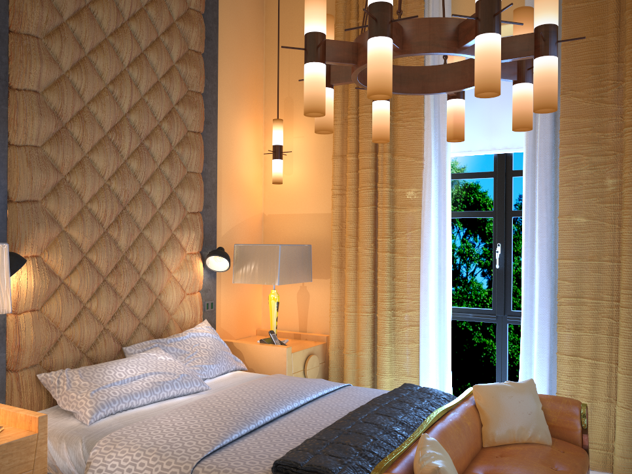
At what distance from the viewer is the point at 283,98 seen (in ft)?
16.5

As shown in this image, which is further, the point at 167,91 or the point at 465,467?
the point at 167,91

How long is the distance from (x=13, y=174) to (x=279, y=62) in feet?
8.79

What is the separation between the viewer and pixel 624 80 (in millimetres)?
3633

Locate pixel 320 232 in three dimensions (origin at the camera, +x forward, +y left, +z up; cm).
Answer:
(484, -4, 4)

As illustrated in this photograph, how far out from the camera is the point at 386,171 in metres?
4.34

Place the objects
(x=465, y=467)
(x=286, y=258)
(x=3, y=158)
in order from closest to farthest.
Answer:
(x=465, y=467)
(x=3, y=158)
(x=286, y=258)

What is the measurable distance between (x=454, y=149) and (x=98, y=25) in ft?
8.72

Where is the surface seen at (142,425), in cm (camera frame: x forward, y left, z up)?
(275, 83, -90)

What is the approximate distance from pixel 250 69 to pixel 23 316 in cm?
284

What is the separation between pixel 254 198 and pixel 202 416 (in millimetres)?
2512

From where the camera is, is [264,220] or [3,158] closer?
[3,158]

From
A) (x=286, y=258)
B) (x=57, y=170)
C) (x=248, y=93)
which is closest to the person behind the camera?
(x=57, y=170)

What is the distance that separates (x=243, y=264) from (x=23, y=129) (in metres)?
1.82

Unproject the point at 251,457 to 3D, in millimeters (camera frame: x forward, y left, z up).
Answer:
(2410, 269, -922)

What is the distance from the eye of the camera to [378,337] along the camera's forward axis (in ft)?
14.2

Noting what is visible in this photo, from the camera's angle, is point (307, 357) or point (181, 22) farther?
point (307, 357)

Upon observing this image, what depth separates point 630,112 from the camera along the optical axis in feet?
11.6

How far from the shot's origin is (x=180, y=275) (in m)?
4.08

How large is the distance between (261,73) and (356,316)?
2281 millimetres

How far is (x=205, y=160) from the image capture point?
14.3 ft

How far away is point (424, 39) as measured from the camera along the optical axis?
7.05ft

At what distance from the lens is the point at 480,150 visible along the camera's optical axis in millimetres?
4421
